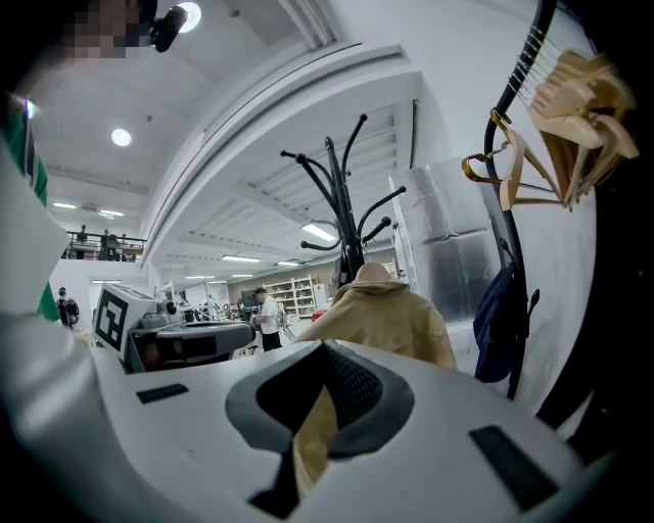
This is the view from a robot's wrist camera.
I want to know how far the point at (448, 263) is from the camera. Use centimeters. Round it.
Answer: 50cm.
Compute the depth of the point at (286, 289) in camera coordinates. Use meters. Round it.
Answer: The depth is 5.31m.
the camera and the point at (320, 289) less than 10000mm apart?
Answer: Yes.
